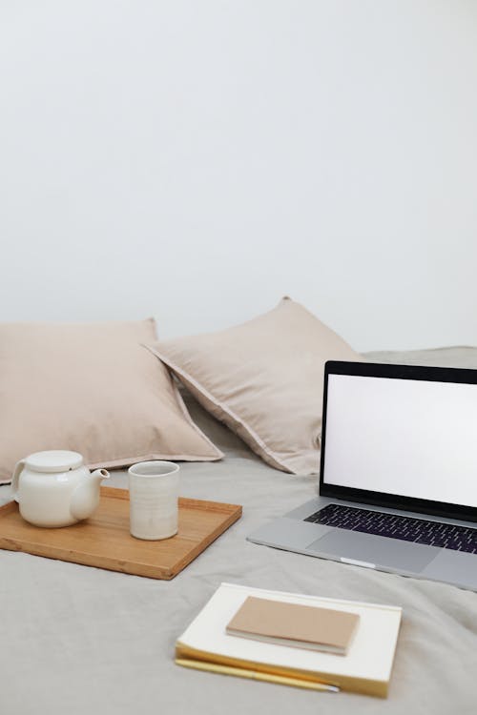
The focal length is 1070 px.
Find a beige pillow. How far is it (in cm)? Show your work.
Location: (263, 380)
Opposite edges: (158, 342), (321, 418)
Apparent span = √((321 - 158)² + (418 - 342)²) = 180 px
Actual span ≈ 34.9 cm
Depth = focal length · actual span / apparent span = 1070 · 34.9 / 180 = 207.5 cm
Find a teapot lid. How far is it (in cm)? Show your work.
Location: (54, 460)
Opposite edges: (25, 461), (82, 459)
Apparent span = √((82 - 25)² + (461 - 459)²) = 57 px
Actual span ≈ 8.3 cm
Depth = focal length · actual span / apparent span = 1070 · 8.3 / 57 = 155.8 cm
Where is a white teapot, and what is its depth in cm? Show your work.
Location: (55, 488)
Opposite edges: (11, 486), (98, 489)
Apparent span = √((98 - 11)² + (489 - 486)²) = 87 px
Actual span ≈ 12.4 cm
Depth = focal length · actual span / apparent span = 1070 · 12.4 / 87 = 152.5 cm
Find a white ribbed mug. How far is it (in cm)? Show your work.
Location: (154, 500)
Opposite edges: (153, 540), (155, 460)
Apparent span = √((155 - 153)² + (540 - 460)²) = 80 px
Actual span ≈ 11.0 cm
Depth = focal length · actual span / apparent span = 1070 · 11.0 / 80 = 147.1 cm
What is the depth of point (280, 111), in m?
2.598
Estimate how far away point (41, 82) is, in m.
2.423
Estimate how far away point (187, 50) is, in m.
2.514
